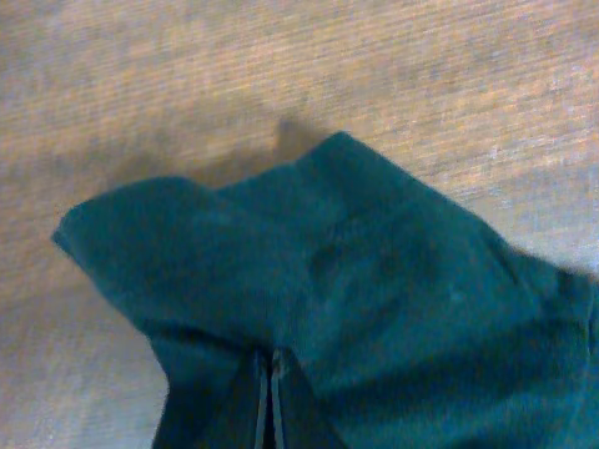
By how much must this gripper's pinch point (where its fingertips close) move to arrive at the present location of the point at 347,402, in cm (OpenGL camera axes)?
(2.1, -1.9, -2.6)

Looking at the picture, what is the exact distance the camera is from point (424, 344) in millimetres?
122

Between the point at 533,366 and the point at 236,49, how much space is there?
0.423ft

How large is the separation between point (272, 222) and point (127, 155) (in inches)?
1.99

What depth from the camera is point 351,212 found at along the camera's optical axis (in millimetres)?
123

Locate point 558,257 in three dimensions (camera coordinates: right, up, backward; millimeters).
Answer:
(76, -10, -123)

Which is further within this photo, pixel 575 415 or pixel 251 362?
pixel 575 415

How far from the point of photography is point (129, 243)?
122 mm

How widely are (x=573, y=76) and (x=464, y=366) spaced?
0.300ft

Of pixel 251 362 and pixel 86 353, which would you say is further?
pixel 86 353

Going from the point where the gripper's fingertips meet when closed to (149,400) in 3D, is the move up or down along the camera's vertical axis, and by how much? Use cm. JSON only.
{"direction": "down", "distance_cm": 2.1}

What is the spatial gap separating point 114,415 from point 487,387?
4.43 inches

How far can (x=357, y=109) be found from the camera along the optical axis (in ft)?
0.408

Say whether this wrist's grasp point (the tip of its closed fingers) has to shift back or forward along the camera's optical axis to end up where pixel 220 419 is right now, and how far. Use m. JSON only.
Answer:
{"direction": "back", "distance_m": 0.033}

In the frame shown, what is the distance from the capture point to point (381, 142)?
0.407 feet

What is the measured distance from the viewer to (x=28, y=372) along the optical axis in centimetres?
12.2

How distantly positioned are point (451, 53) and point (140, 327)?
12.6cm

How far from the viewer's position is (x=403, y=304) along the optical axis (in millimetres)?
121

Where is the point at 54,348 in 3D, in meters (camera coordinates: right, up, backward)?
(-0.077, -0.039, -0.122)

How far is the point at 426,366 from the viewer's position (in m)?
0.122

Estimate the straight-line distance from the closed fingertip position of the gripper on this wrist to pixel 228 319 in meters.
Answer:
0.031

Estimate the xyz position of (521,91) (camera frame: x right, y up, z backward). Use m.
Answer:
(0.066, 0.040, -0.124)

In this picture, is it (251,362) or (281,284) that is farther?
(281,284)

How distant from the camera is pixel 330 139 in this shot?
12.4 centimetres

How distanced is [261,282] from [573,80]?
0.110 metres
